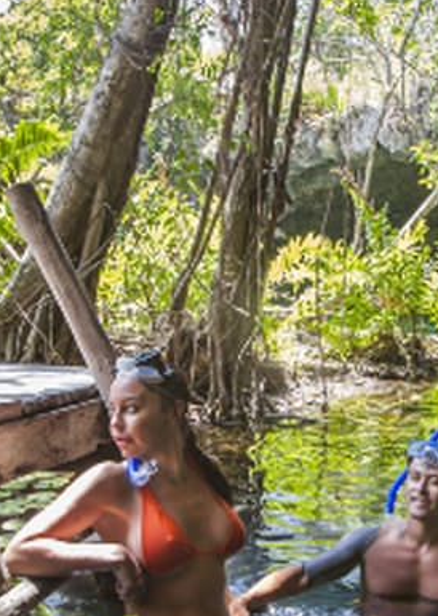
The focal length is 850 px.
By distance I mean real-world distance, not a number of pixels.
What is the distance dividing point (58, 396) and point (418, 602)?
180cm

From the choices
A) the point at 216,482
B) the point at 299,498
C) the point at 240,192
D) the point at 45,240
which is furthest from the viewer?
the point at 240,192

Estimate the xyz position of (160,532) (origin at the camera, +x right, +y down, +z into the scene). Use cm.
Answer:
(-17, 67, 254)

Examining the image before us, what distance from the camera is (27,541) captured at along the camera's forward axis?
94.5 inches

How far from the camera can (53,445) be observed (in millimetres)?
3808

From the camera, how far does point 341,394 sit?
9494 mm

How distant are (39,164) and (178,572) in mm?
8051

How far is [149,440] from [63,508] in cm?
31

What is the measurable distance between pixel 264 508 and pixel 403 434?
2464 millimetres

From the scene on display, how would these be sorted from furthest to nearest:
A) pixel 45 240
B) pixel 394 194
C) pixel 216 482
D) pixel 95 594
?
1. pixel 394 194
2. pixel 95 594
3. pixel 45 240
4. pixel 216 482

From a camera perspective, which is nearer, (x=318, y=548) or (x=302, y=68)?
(x=318, y=548)

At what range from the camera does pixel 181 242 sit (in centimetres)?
873

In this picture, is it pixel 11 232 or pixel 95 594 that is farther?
pixel 11 232

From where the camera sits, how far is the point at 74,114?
45.0 ft

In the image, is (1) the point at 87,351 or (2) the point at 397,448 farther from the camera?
(2) the point at 397,448

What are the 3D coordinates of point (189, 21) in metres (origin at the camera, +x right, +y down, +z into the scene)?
(-0.21, -2.27, 7.09)

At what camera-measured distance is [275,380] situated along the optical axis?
29.8 feet

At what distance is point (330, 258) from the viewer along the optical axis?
984 centimetres

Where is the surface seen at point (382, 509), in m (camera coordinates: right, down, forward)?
(1.09, 1.34, 5.49)

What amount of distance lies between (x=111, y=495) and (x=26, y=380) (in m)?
1.80

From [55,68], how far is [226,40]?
9.54 meters

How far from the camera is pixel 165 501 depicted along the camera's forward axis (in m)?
2.60

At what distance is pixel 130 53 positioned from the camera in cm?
704
